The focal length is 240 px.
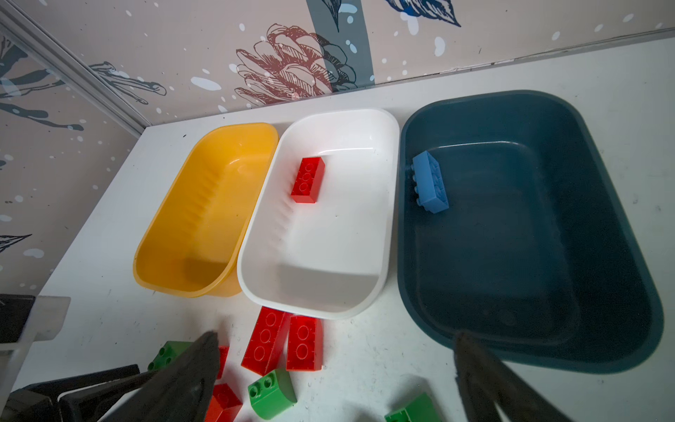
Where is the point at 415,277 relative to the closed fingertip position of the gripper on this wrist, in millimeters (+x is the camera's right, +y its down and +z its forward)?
(86, 20, 161)

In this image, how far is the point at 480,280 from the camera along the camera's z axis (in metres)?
0.24

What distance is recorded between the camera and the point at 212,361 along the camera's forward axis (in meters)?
0.09

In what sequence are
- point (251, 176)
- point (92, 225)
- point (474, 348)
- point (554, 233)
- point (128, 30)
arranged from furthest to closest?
point (92, 225) > point (128, 30) > point (251, 176) > point (554, 233) > point (474, 348)

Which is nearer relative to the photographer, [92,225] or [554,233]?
[554,233]

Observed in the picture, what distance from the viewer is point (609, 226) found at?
18.3 cm

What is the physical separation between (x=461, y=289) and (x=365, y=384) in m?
0.13

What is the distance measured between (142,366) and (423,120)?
465 millimetres

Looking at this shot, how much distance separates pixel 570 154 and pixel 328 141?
0.907 ft

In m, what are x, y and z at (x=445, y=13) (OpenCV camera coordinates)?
(0.165, -0.275, 0.358)

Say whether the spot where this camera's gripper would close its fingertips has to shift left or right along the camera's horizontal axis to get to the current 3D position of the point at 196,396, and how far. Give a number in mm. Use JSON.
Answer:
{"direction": "left", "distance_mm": 47}

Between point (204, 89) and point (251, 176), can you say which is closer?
point (251, 176)

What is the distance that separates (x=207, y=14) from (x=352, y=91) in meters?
0.28

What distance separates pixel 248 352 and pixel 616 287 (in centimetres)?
32.9

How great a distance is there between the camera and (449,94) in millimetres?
366

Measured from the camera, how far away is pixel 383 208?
30.6 cm

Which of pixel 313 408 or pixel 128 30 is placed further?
pixel 128 30

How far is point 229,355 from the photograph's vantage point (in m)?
0.28

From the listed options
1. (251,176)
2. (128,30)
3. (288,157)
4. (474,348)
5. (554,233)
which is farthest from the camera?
(128,30)

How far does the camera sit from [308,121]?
338mm

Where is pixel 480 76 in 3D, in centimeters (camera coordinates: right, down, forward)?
(22.2, -18.9, 36.6)

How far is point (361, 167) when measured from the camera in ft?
1.13

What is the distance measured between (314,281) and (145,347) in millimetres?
253

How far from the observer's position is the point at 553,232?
9.30 inches

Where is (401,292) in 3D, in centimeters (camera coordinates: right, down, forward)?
(5.4, 6.6, 19.7)

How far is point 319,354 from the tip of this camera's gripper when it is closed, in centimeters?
17.8

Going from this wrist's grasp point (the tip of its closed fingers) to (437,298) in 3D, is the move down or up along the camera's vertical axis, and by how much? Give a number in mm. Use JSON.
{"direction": "down", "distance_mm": 37}
